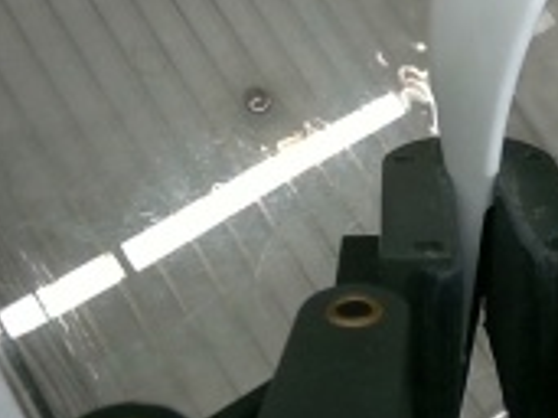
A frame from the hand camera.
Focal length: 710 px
1. what depth is the surface at x=76, y=57 at
(in centimeters)
20.7 cm
2. what is distance of the surface at x=73, y=390 to the camera
(in centimeters)
18.4 cm
3. Work out which of the surface at x=543, y=311 and the surface at x=50, y=380 is closer to the camera.
The surface at x=543, y=311
4. I'm trying to figure out if the surface at x=380, y=302 or the surface at x=200, y=396 is closer to the camera. Which?
The surface at x=380, y=302
5. How far does the surface at x=380, y=302 sit from the surface at x=200, y=396 in centimeters?
12.5 cm
6. The surface at x=132, y=289 from the surface at x=76, y=57, distance in centimeters?
6.7 cm
